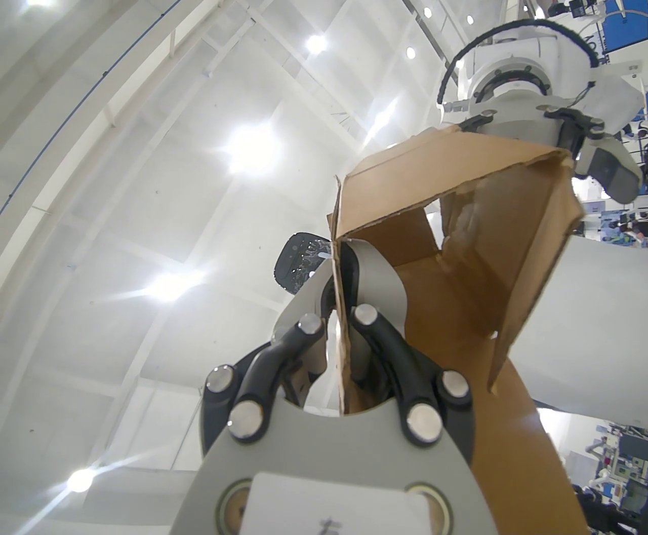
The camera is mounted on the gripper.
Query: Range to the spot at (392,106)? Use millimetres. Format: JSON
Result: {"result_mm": 4591}
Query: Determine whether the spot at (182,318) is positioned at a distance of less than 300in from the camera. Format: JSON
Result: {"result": true}
